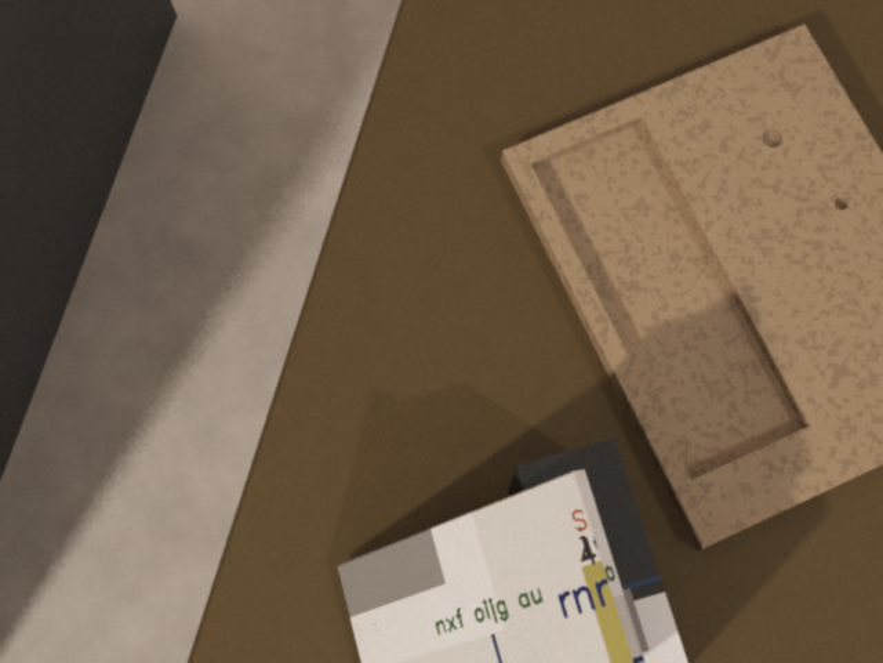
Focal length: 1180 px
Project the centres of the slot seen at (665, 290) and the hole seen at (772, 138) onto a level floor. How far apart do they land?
7.5 centimeters
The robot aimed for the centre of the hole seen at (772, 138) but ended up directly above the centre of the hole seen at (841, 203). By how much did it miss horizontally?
3.6 centimeters
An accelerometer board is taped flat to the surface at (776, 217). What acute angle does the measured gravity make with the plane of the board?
90°
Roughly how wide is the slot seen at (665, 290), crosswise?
4.7 centimeters
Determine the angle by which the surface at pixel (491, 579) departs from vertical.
47°
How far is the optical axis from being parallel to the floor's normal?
16°
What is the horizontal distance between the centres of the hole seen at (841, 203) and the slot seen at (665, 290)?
7.6 centimeters
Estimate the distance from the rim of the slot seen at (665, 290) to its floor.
0.6 centimeters
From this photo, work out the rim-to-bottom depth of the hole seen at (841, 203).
0.3 centimeters
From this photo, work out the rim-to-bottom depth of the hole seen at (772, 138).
0.3 centimeters
